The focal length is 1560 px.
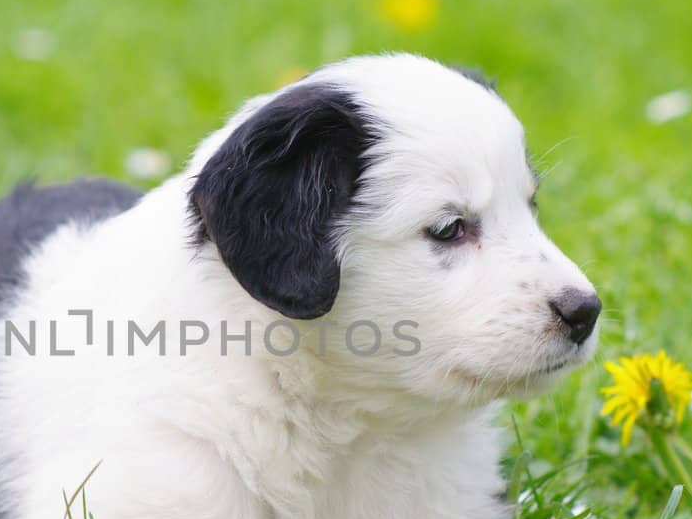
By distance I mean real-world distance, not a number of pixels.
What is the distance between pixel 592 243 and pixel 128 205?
4.72 feet

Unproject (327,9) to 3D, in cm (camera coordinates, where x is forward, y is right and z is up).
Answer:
(626, -8, 99)

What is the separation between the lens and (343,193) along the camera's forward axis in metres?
2.63

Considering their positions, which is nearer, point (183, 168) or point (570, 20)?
point (183, 168)

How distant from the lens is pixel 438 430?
113 inches

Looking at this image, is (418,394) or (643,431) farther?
(643,431)

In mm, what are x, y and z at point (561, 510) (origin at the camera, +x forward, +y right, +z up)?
(3009, 409, -479)

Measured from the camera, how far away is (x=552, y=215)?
182 inches

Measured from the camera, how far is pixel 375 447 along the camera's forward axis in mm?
2814

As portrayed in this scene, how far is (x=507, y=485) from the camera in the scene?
10.2 feet

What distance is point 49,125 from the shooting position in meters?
5.40

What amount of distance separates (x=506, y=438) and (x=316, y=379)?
2.17 ft

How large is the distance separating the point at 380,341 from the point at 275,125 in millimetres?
405

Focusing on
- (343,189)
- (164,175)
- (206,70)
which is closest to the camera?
(343,189)

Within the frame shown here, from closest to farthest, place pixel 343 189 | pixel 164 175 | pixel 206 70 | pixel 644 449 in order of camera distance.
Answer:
pixel 343 189 → pixel 644 449 → pixel 164 175 → pixel 206 70

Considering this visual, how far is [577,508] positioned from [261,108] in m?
1.12

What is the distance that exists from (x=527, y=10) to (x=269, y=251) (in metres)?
3.95

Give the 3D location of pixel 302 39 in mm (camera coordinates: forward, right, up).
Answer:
(6061, -170, 846)

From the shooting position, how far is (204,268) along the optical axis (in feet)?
8.94

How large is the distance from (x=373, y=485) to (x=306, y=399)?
0.71 ft

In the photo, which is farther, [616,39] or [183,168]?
[616,39]

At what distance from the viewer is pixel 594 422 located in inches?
136

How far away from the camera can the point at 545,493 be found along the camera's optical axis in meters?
3.25
